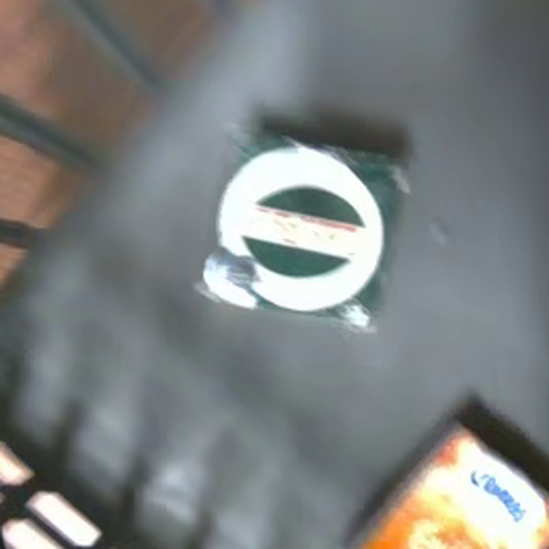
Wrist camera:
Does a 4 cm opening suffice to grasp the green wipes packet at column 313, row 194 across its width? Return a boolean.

false

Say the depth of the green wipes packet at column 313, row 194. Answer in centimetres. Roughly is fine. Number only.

24

